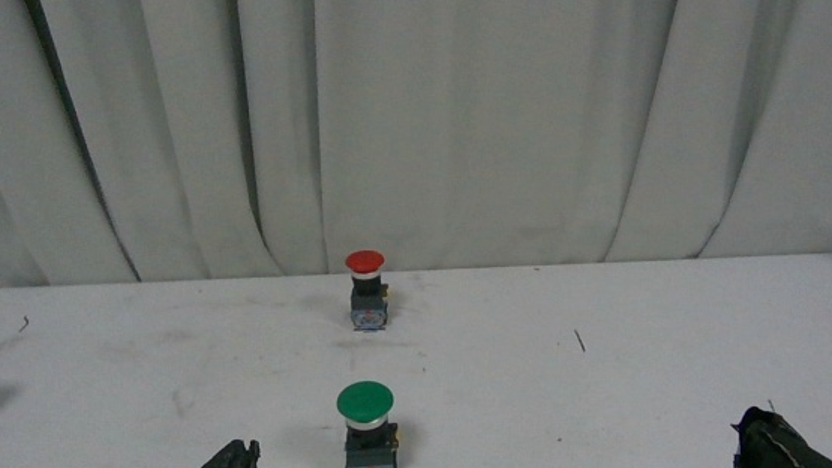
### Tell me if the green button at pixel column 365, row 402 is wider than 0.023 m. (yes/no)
Yes

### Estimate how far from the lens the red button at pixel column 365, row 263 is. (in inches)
24.1 in

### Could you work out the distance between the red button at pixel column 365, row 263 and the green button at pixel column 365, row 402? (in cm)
22.5 cm

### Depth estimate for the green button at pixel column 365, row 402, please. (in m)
0.419 m

